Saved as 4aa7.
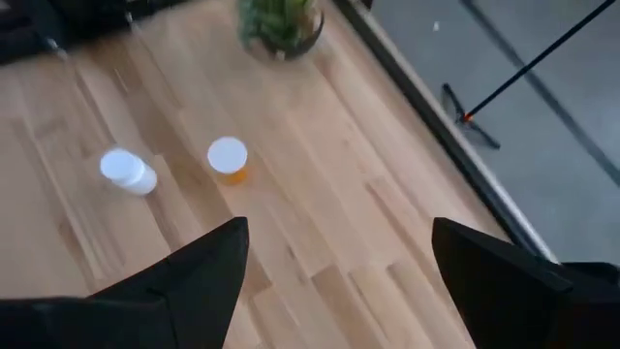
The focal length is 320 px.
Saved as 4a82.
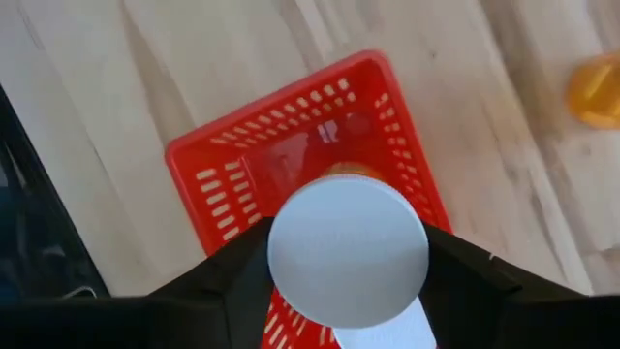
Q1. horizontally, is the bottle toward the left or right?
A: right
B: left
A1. A

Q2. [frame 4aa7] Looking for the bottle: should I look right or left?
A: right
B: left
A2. B

